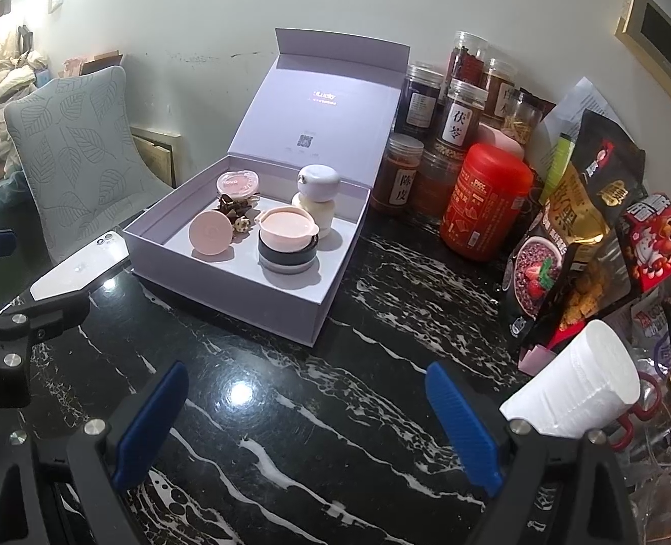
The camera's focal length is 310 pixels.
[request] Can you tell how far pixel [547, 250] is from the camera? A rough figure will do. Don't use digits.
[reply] Twenty-nine centimetres
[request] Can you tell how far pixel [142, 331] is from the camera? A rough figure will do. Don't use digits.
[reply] Twenty-six centimetres
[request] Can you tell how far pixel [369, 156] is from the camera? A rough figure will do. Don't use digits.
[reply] Forty-one centimetres
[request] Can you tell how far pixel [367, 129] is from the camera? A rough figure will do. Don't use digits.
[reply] Forty-two centimetres
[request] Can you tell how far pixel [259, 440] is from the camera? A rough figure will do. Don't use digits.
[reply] Twenty-one centimetres
